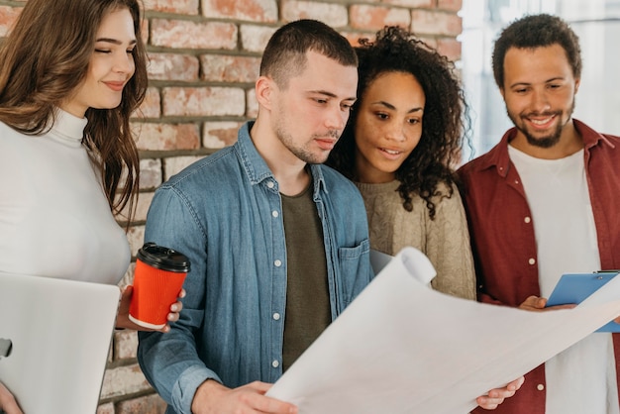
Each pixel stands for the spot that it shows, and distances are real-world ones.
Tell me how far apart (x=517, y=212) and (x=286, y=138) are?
2.28 ft

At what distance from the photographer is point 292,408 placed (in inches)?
42.9

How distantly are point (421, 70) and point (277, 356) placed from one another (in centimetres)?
80

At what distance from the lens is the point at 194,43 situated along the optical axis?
1.97 meters

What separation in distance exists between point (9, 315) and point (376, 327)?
2.08ft

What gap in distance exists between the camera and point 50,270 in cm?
130

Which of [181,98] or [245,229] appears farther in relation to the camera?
[181,98]

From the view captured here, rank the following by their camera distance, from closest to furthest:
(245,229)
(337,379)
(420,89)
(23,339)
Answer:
(337,379) < (23,339) < (245,229) < (420,89)

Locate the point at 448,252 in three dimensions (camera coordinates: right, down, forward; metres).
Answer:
(0.32, 0.11, 1.80)

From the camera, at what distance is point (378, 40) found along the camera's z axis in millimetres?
1932

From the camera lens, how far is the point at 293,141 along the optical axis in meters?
1.53

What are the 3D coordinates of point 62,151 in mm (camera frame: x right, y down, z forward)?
(-450, -102, 1408)

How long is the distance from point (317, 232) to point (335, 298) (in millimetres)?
139

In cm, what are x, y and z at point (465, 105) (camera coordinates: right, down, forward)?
(41, -27, 205)

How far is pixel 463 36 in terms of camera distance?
13.3 ft

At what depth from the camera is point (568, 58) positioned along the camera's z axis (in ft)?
6.50

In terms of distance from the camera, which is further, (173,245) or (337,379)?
(173,245)

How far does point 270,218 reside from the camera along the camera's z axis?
1.50 meters

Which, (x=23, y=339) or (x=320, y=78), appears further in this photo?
(x=320, y=78)

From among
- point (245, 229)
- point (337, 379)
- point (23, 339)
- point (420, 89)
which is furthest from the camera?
point (420, 89)

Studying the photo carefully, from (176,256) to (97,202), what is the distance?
0.29m

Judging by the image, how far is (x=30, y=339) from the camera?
1.24m

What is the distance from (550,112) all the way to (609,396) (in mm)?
717
